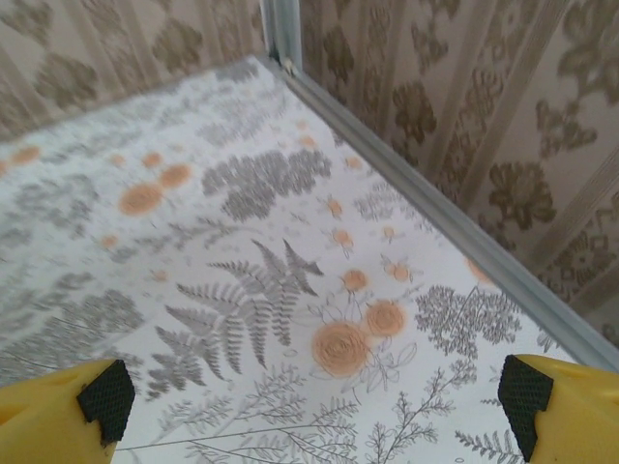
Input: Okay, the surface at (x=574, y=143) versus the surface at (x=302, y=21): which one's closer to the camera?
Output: The surface at (x=574, y=143).
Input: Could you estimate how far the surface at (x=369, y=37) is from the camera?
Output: 40.8 cm.
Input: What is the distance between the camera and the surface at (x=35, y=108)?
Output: 45.0 cm.
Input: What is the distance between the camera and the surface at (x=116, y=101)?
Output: 47.3 cm.
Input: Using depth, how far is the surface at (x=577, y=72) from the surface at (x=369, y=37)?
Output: 22.5 cm.
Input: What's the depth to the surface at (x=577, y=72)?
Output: 24.4 cm.
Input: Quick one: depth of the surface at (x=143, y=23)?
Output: 45.2 cm.
